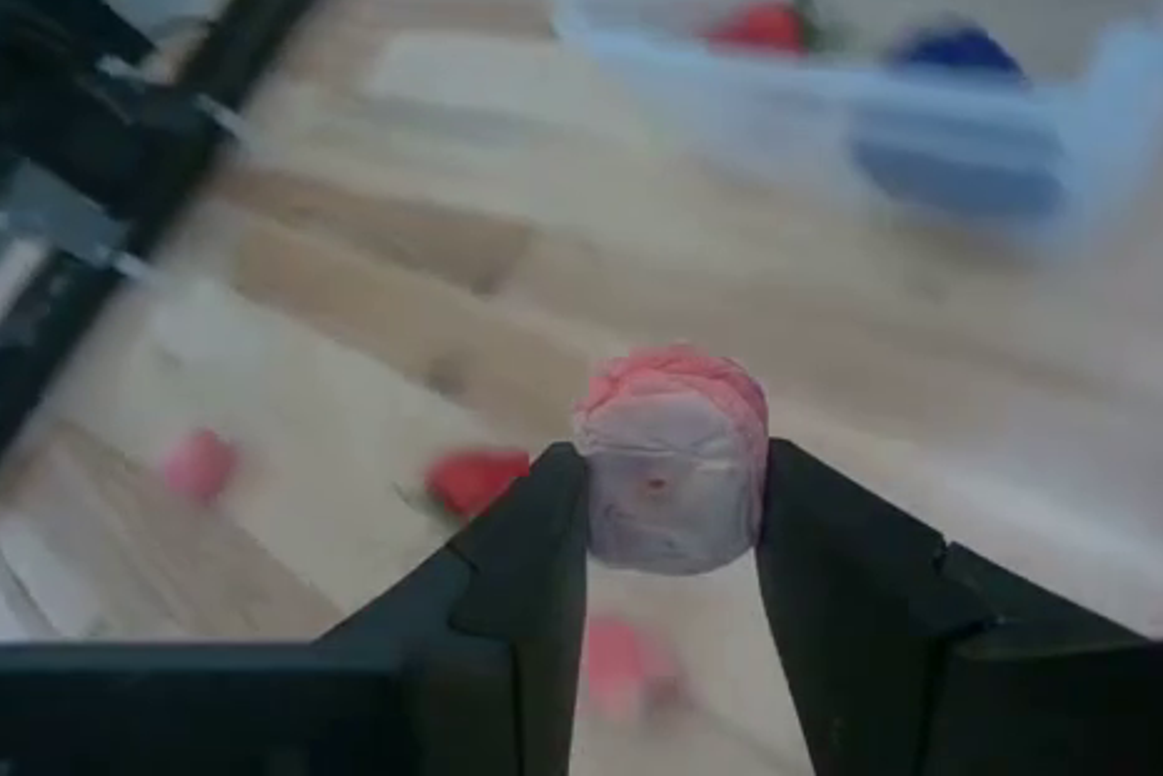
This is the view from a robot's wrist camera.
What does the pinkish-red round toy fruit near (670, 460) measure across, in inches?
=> Roughly 0.9 in.
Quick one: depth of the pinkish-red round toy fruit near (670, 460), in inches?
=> It's roughly 3.9 in from the lens.
